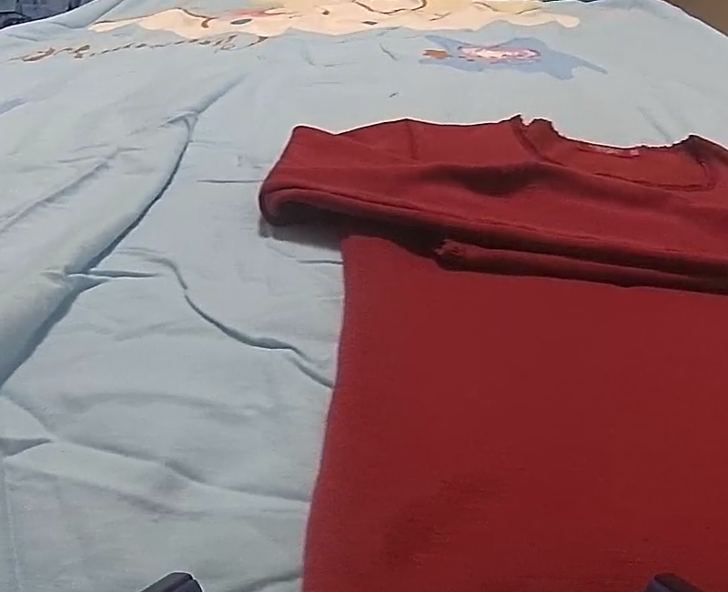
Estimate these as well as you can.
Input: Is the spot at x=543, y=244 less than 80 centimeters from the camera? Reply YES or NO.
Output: YES
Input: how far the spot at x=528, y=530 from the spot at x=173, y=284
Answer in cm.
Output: Close to 22.0 centimeters.
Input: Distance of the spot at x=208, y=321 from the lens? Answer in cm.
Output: 32.0 centimeters from the camera.
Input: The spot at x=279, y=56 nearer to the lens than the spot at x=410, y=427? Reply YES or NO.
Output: NO
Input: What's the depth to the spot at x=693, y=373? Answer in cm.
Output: The spot at x=693, y=373 sits about 28.2 centimeters away.
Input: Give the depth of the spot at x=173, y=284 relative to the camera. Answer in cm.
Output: The camera is 34.5 centimeters from the spot at x=173, y=284.
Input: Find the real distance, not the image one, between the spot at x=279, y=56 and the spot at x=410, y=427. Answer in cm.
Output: My estimate is 72.9 centimeters.
